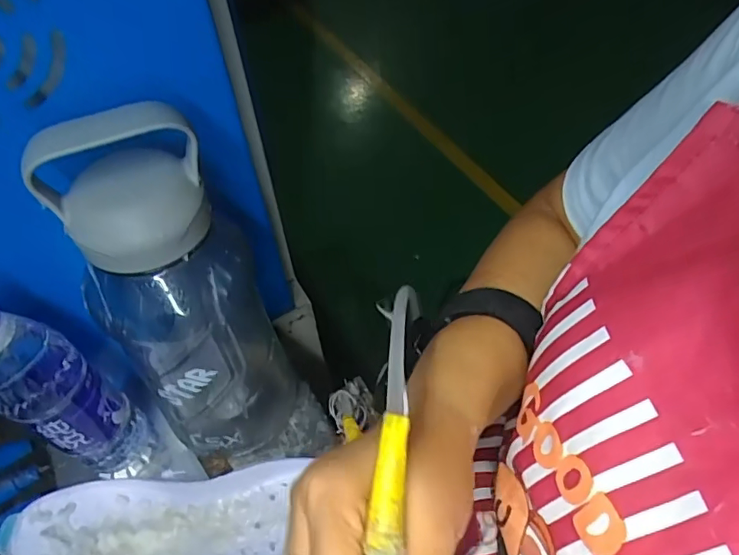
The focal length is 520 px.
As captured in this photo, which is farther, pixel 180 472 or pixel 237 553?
pixel 180 472

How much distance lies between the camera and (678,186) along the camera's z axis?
0.665 feet

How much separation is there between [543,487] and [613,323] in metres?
0.075

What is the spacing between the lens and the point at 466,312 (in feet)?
0.949

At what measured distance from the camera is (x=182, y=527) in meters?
0.418

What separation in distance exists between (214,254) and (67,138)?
0.105 metres

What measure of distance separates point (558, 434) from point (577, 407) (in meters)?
0.014

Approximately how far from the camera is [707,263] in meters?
0.190

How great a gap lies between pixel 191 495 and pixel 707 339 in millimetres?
394

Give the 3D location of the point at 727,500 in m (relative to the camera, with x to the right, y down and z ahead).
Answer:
(0.111, 0.069, 0.165)

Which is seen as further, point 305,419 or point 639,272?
point 305,419

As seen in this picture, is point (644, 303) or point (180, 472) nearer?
point (644, 303)

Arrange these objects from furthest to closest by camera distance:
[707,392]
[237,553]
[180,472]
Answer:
[180,472] → [237,553] → [707,392]

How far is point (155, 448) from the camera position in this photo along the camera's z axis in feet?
1.585

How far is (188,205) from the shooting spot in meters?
0.294

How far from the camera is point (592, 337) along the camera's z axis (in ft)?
0.716

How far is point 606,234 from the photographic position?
230 millimetres

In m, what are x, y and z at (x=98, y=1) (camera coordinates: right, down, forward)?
(-0.182, -0.185, 0.340)

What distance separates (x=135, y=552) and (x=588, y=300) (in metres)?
0.397

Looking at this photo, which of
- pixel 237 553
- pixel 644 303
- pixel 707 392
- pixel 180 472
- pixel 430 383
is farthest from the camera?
pixel 180 472

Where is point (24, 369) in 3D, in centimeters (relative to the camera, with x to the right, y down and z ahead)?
(-22.9, 6.1, 33.4)

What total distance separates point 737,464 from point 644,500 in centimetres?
3.3

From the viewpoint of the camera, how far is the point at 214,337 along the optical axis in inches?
13.49
